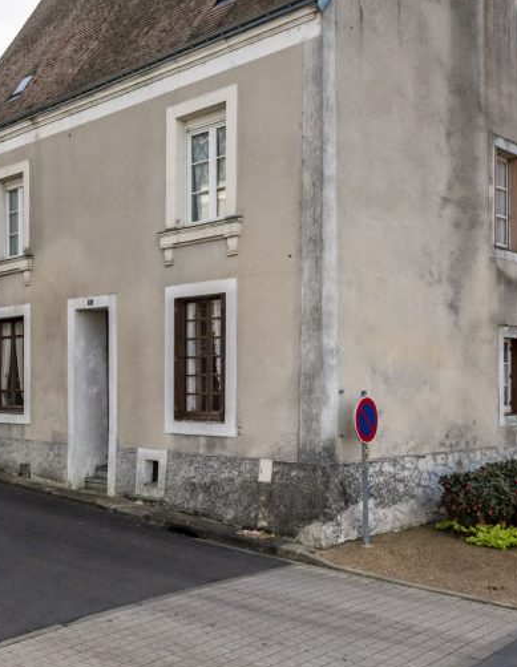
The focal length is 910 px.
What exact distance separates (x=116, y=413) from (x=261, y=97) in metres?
5.26

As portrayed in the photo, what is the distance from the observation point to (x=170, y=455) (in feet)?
42.2

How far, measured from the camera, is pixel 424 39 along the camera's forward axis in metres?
12.6

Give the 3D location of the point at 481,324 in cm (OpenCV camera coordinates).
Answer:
(327, -17, 1397)

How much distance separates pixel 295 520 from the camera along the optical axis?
11.1 m

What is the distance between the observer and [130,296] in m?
13.6

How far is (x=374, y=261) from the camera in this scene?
38.3 ft

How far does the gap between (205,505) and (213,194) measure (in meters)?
4.14

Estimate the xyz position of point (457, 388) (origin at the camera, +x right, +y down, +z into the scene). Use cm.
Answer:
(276, 73, 1333)

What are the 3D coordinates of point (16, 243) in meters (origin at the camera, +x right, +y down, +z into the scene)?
(-4.52, -1.67, 16.72)

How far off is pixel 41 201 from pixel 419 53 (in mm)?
6873

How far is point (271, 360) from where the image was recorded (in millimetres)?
11443

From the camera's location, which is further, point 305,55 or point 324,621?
point 305,55

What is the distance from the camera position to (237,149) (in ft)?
38.8

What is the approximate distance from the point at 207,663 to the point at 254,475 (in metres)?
4.79

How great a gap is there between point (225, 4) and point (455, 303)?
5.38 metres

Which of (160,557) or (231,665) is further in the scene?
(160,557)

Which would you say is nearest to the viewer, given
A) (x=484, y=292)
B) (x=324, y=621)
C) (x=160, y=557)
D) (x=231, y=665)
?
(x=231, y=665)

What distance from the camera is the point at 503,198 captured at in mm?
14918

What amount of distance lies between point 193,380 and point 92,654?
19.6 feet

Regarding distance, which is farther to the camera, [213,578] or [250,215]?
[250,215]

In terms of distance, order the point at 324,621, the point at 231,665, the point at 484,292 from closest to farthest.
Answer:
the point at 231,665 < the point at 324,621 < the point at 484,292

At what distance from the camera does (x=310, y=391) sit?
1097cm
